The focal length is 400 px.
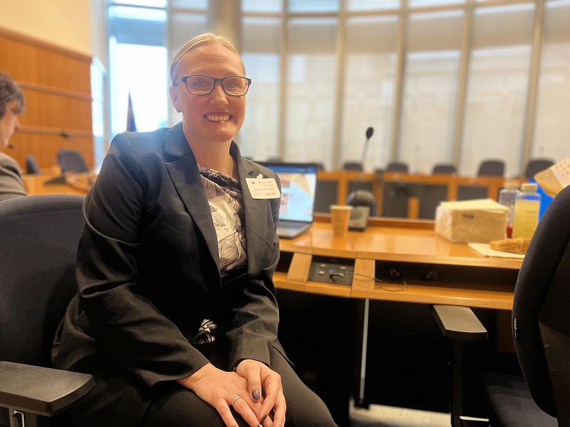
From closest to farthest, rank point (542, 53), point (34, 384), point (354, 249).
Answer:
1. point (34, 384)
2. point (354, 249)
3. point (542, 53)

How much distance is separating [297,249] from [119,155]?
750 millimetres

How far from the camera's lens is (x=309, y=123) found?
8.18 m

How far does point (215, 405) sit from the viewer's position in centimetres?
88

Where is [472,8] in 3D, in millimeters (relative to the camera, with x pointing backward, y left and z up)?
(-7113, -3320, 3635)

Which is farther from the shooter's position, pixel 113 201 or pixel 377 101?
pixel 377 101

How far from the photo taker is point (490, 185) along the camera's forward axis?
4.80m

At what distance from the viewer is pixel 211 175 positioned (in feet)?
3.73

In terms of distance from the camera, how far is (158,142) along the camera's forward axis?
108 centimetres

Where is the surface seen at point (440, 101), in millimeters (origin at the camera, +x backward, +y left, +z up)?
(-7480, -2885, 2079)

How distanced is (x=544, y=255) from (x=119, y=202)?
0.95 m

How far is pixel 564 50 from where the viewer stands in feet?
22.1

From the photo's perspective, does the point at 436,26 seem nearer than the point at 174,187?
No

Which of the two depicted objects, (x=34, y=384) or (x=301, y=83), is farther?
(x=301, y=83)

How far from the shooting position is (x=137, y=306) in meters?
0.93

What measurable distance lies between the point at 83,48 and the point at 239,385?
819cm

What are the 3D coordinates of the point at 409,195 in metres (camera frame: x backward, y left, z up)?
(-4.75, -1.47, 0.21)

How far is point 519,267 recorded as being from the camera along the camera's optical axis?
132 cm

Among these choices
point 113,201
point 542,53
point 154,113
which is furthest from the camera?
point 154,113

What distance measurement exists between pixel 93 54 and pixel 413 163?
642 cm

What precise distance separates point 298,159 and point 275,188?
23.7ft

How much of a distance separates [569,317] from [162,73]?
845 cm

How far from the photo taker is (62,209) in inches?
42.8
